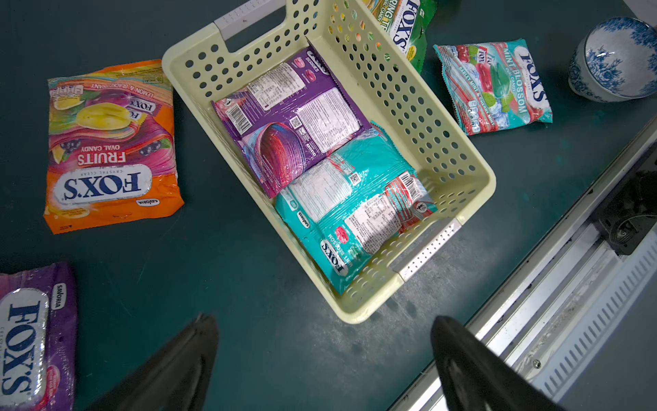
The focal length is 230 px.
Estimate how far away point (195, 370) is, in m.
0.085
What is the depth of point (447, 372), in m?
0.083
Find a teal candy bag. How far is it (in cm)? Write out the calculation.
Position in the image: (357, 200)
Edge pixels: (321, 161), (384, 241)
Size in pixels = sqrt((384 - 321)^2 + (241 - 161)^2) = 102 px
Real size ≈ 11.6 cm
Depth = focal length * real size / size in pixels = 230 * 11.6 / 102 = 26.2 cm
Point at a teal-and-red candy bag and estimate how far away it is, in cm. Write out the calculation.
Position in the image: (491, 77)
Edge pixels: (487, 43), (500, 129)
Size in pixels = sqrt((500 - 487)^2 + (129 - 43)^2) = 87 px
Real size ≈ 12.4 cm
Depth = focal length * real size / size in pixels = 230 * 12.4 / 87 = 32.8 cm
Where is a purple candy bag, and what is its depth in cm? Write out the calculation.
Position in the image: (293, 116)
Edge pixels: (242, 150), (343, 87)
Size in pixels = sqrt((343 - 242)^2 + (150 - 87)^2) = 119 px
Real size ≈ 14.5 cm
Depth = focal length * real size / size in pixels = 230 * 14.5 / 119 = 28.0 cm
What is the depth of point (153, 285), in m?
0.259
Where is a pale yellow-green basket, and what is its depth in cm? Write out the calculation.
Position in the image: (206, 72)
Edge pixels: (264, 34), (426, 259)
Size in pixels = sqrt((426 - 264)^2 + (259 - 34)^2) = 277 px
Real size ≈ 28.9 cm
Depth = focal length * real size / size in pixels = 230 * 28.9 / 277 = 24.0 cm
